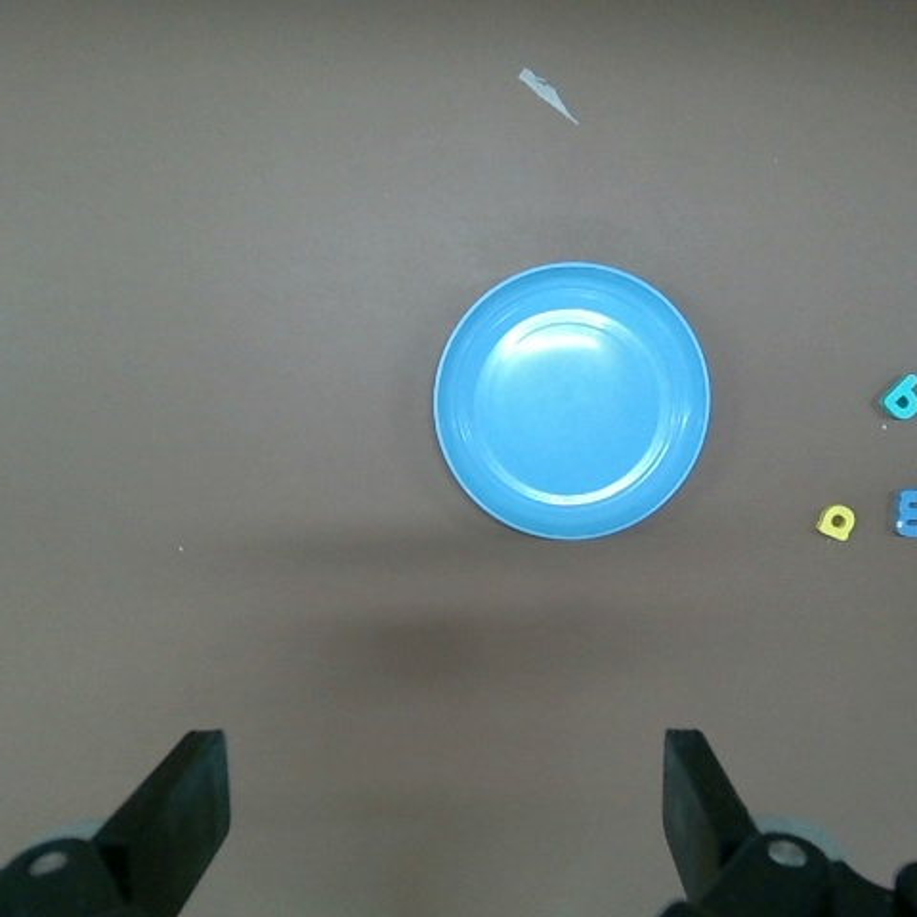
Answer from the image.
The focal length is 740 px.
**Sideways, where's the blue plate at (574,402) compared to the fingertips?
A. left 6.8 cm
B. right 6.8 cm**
B. right 6.8 cm

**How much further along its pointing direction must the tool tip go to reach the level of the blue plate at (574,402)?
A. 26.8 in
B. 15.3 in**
B. 15.3 in

